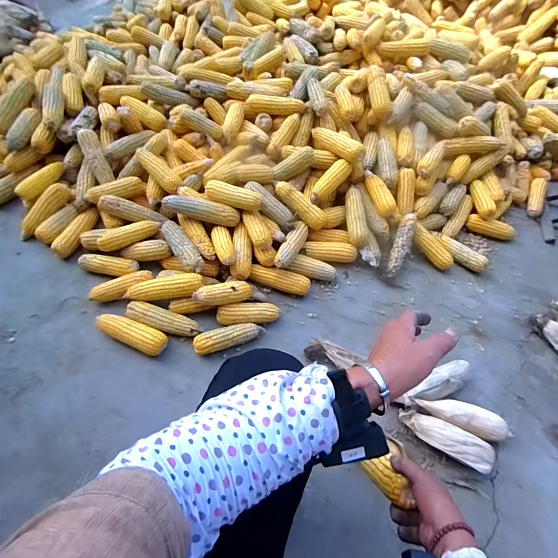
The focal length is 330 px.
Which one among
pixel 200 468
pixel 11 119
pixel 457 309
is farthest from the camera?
pixel 11 119

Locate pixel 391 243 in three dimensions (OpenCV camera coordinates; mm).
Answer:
(334, -107, 991)

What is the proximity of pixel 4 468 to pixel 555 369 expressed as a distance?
1.304 meters

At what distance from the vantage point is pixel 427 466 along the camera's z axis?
2.382 feet

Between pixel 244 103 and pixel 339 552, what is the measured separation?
3.929 ft

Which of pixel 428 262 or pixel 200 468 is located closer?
pixel 200 468

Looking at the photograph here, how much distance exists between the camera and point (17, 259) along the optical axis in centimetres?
90.8

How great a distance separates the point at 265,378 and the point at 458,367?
2.090ft

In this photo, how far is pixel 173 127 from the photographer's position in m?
1.050

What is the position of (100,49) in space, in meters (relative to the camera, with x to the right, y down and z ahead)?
(-0.670, -0.864, 1.256)

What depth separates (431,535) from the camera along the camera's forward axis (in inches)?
15.49

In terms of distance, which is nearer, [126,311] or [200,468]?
[200,468]

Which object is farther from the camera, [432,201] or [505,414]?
[432,201]

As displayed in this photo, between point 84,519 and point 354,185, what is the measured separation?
3.260ft

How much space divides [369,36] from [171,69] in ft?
2.509

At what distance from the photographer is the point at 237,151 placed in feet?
3.372

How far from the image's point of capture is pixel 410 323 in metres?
0.381

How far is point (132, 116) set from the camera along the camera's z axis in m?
1.041

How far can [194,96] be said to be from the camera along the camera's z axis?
1121 mm

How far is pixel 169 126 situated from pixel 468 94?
1.008 m

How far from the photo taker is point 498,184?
1.079 m

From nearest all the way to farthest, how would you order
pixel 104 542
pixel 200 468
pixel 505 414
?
1. pixel 104 542
2. pixel 200 468
3. pixel 505 414

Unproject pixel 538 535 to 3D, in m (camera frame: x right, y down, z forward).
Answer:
(0.533, 0.526, 0.685)
